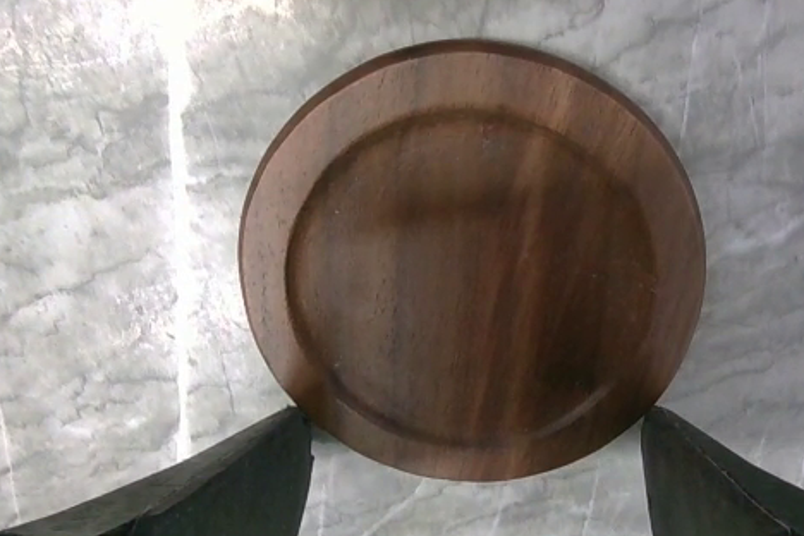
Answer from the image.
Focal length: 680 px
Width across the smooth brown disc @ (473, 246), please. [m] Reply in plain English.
0.088 metres wide.
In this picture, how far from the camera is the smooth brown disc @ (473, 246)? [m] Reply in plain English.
Roughly 0.126 metres.
